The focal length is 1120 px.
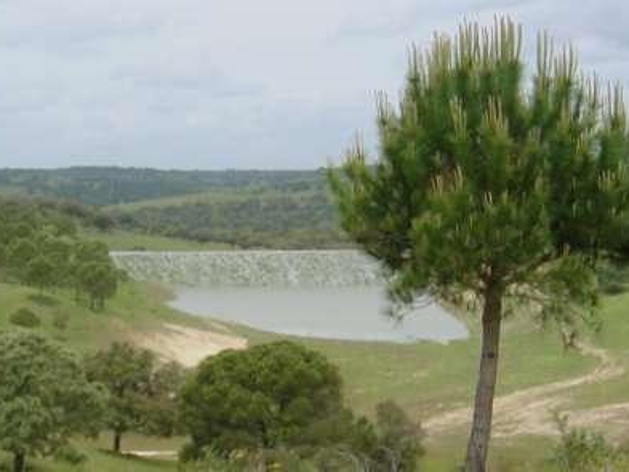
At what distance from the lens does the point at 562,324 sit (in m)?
14.7

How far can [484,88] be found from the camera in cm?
1363

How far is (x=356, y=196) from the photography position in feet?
46.9

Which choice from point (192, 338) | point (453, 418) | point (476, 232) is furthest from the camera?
point (192, 338)

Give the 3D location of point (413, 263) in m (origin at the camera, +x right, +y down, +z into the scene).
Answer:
(1.18, 0.33, 13.88)

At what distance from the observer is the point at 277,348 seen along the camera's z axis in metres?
36.0

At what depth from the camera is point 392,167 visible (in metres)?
14.2

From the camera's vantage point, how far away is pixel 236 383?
1363 inches

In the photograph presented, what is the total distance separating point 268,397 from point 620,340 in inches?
1455

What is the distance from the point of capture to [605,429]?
37938 millimetres

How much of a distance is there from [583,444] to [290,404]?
1767 centimetres

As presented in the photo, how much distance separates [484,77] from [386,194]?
1839 mm

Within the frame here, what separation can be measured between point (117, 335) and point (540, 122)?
6132cm

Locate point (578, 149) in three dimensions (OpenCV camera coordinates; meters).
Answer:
(2.95, -0.98, 13.32)

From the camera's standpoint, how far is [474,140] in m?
13.5

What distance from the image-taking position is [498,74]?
13610 millimetres

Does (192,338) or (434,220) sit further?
(192,338)

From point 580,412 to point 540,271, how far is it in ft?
96.3

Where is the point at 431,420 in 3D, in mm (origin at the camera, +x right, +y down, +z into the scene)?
(4609, 7404, 46306)

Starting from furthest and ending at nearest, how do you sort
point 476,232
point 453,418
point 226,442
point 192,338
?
1. point 192,338
2. point 453,418
3. point 226,442
4. point 476,232

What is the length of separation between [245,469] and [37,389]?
39.6ft

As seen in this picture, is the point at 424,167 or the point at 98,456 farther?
the point at 98,456

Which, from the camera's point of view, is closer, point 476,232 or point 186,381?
point 476,232
